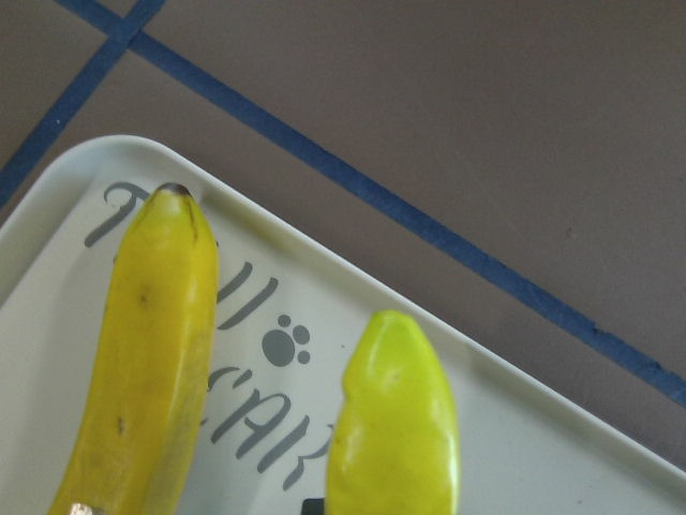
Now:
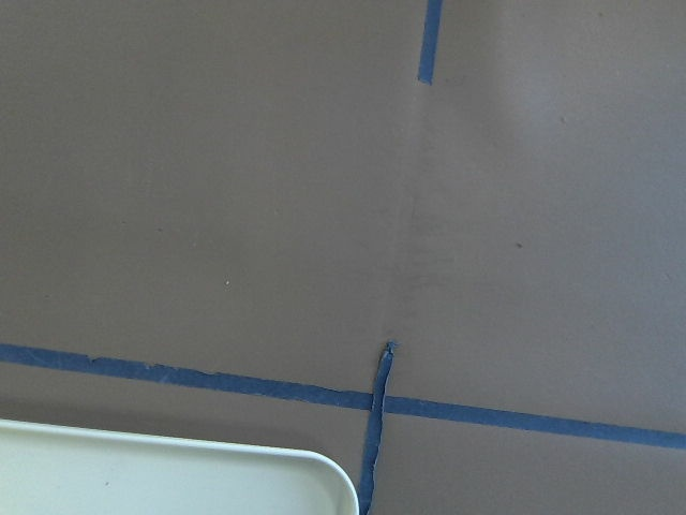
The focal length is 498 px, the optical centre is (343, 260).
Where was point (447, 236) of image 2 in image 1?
out of view
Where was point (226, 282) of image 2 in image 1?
out of view
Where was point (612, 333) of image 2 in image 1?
out of view
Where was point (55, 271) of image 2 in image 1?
[591, 206]
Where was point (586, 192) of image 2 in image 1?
out of view
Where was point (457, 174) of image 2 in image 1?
out of view
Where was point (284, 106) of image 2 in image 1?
out of view
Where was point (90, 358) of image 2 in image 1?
[601, 329]
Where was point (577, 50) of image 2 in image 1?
out of view
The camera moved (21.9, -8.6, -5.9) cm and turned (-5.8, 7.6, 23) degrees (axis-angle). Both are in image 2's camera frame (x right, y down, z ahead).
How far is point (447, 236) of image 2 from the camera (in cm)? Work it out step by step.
In image 1: out of view, so can't triangulate
Estimated depth ≈ 31.7 cm
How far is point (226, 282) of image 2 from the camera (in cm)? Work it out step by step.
In image 1: out of view, so can't triangulate
Estimated depth ≈ 29.4 cm
